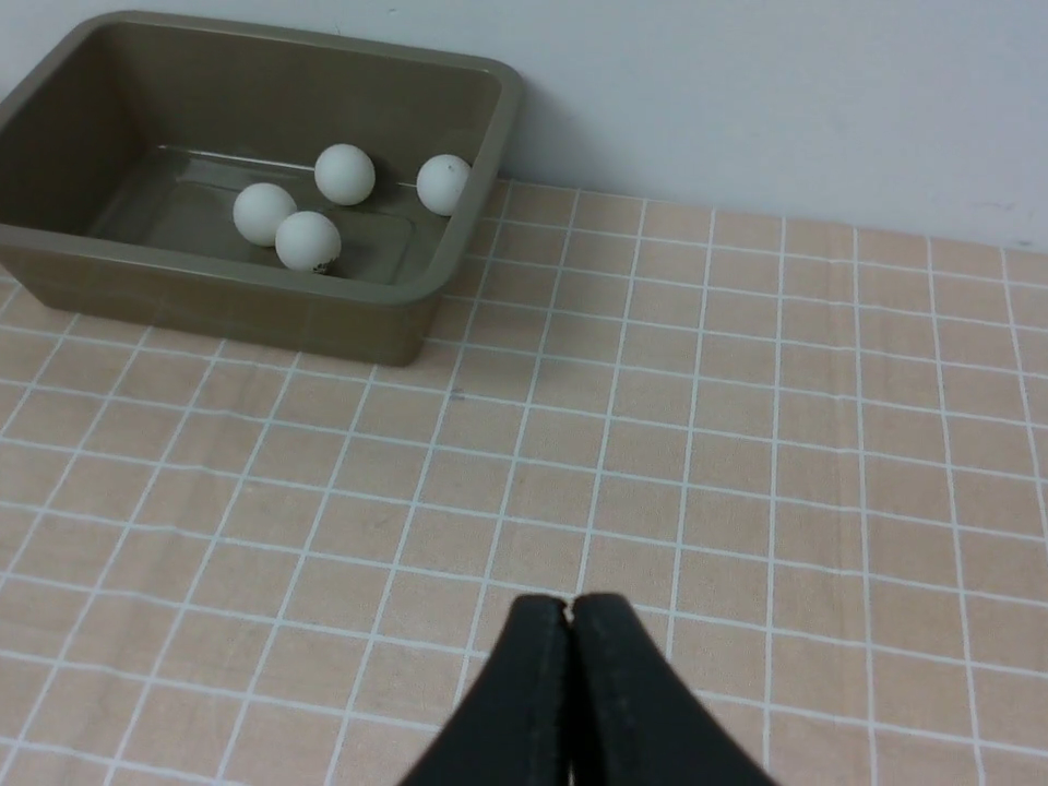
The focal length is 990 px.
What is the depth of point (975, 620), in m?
0.492
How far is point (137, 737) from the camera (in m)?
0.452
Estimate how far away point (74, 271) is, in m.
0.559
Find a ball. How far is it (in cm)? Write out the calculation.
Pixel: (343, 165)
Opposite edges: (344, 144), (344, 204)
Size in the image = 204 − 144 = 60 px
Actual size ≈ 3.9 cm
Depth = focal length × actual size / size in the image = 990 × 3.9 / 60 = 64.3 cm
